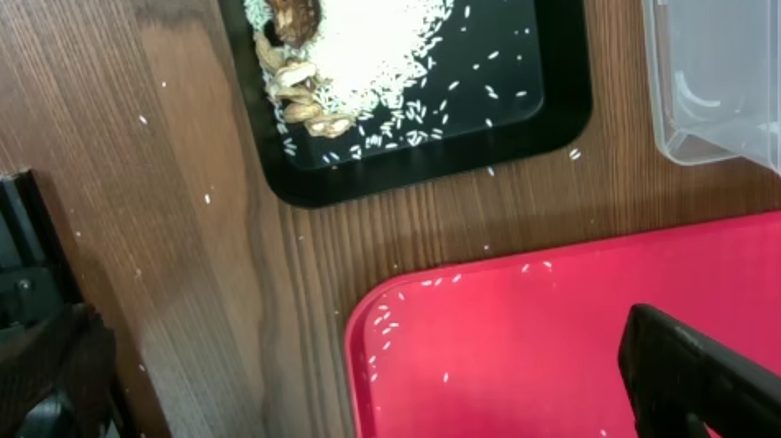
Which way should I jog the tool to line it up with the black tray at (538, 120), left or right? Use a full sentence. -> Measured against the claw, the black tray at (538, 120) lies right.
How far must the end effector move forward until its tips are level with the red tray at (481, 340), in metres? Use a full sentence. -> The gripper's remaining advance to be level with the red tray at (481, 340) is 0.209 metres.
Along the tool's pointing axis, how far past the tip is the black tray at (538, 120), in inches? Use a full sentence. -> The black tray at (538, 120) lies ahead of the gripper tips, along the gripper axis, by 9.5 inches.
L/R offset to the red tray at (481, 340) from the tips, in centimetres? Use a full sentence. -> The side offset from the fingertips to the red tray at (481, 340) works out to 8.2 centimetres right.
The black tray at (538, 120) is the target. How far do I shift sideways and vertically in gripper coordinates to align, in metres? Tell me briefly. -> Move 0.110 metres right and 0.064 metres down.
